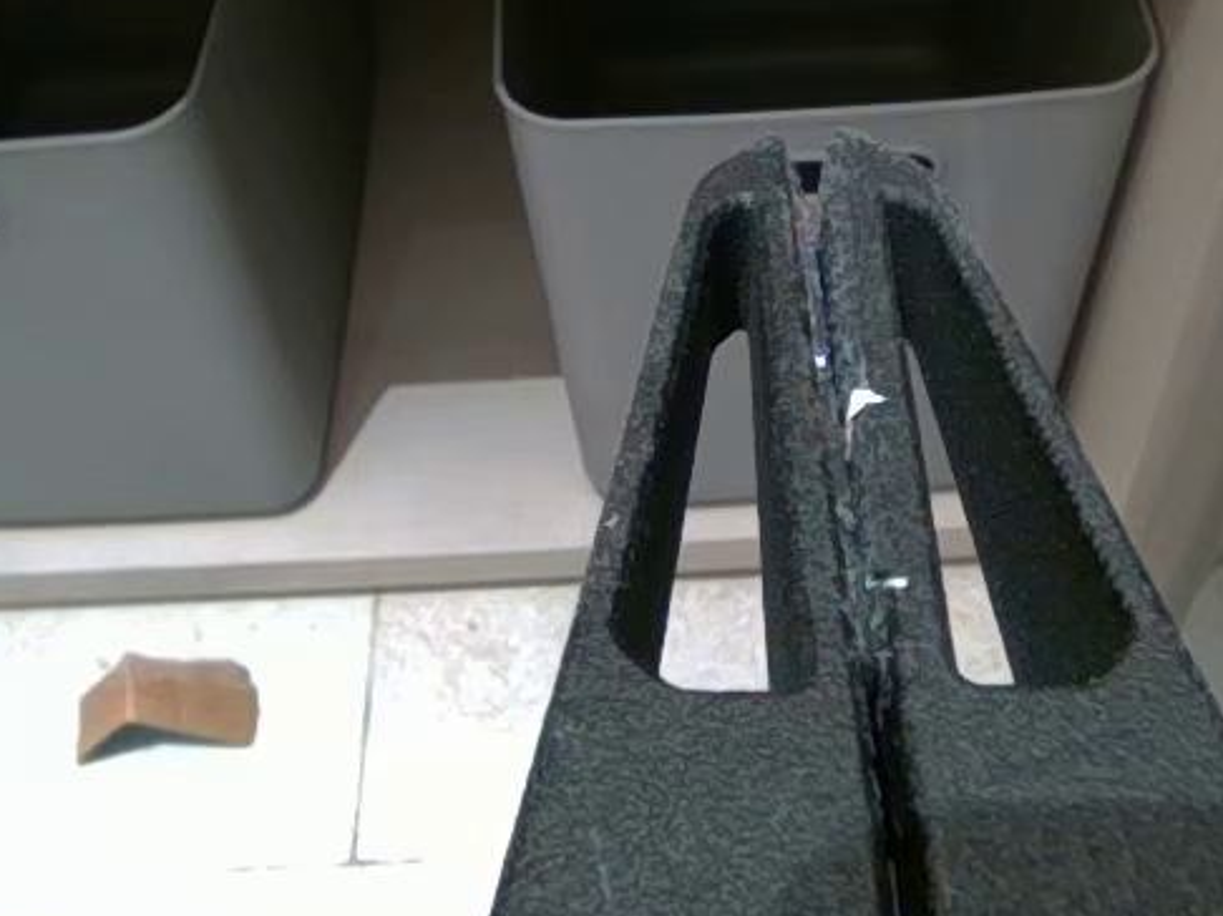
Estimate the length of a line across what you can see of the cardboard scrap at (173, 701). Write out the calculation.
Physical size ≈ 8.7 cm
Edges: (79, 712), (254, 693)
Size in pixels = √((254 - 79)² + (712 - 693)²) = 176 px
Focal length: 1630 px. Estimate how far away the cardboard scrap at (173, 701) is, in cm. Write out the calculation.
Depth = focal length × physical size / size in pixels = 1630 × 8.7 / 176 = 80.6 cm
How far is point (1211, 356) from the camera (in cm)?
63.0
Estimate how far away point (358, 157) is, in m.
0.950
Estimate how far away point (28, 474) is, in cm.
80.2
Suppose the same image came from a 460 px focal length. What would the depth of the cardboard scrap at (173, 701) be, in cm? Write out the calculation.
Depth = focal length × physical size / size in pixels = 460 × 8.7 / 176 = 22.7 cm
